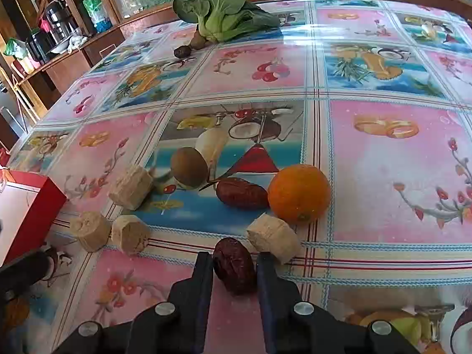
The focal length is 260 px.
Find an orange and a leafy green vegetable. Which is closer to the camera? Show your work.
Orange: at (298, 192), depth ≈ 11.5 cm
Leafy green vegetable: at (221, 11), depth ≈ 29.2 cm
Comparison: 11.5 < 29.2
Answer: orange
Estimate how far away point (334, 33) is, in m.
0.281
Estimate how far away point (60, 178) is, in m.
0.223
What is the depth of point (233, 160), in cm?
17.4
